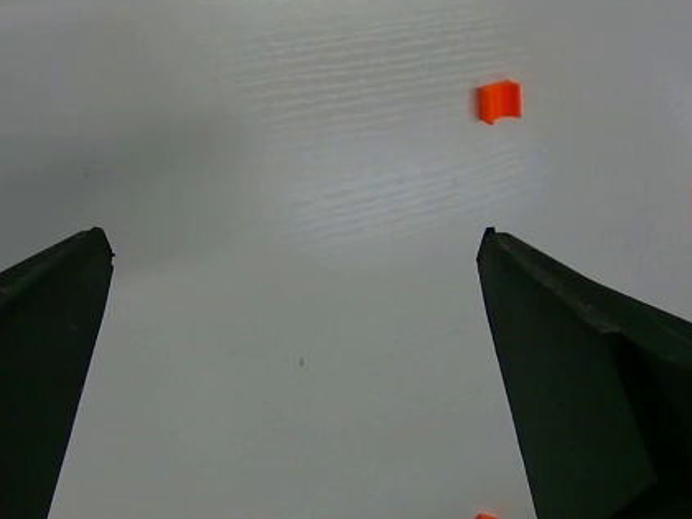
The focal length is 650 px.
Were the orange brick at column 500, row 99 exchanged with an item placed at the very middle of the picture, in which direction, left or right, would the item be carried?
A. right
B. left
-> A
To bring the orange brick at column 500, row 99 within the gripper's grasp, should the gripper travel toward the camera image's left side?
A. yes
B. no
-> B
